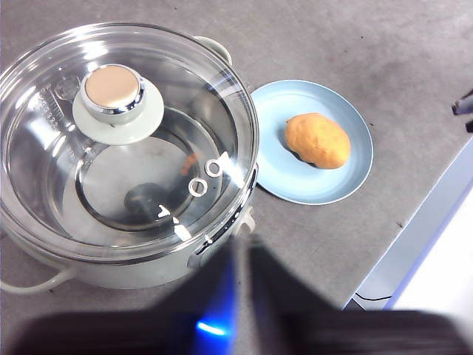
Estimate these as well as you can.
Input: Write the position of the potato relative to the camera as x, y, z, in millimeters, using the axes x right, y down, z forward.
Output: [98, -49, 439]
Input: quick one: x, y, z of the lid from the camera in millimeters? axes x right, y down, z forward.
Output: [-93, -36, 270]
